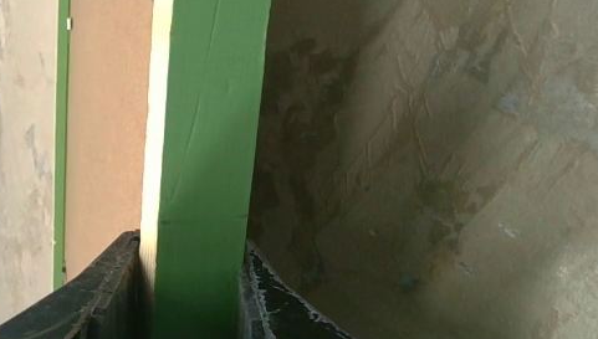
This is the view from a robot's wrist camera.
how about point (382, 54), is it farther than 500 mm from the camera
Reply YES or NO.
NO.
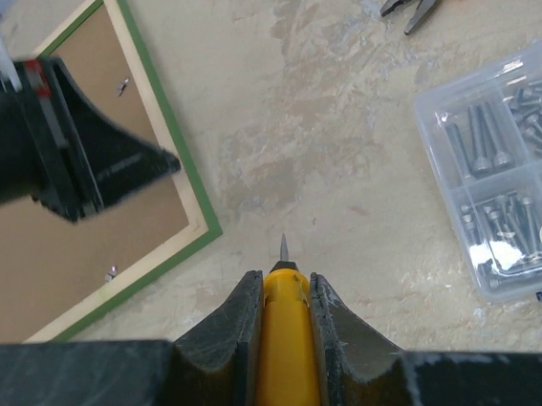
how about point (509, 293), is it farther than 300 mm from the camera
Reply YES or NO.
NO.
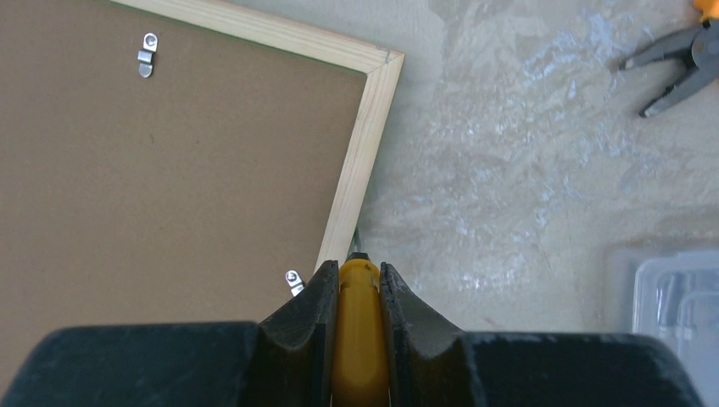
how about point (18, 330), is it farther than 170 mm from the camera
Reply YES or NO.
YES.
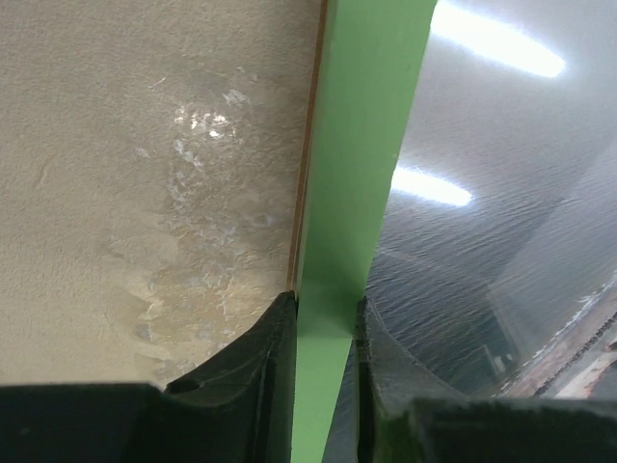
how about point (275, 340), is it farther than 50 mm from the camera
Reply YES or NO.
YES.
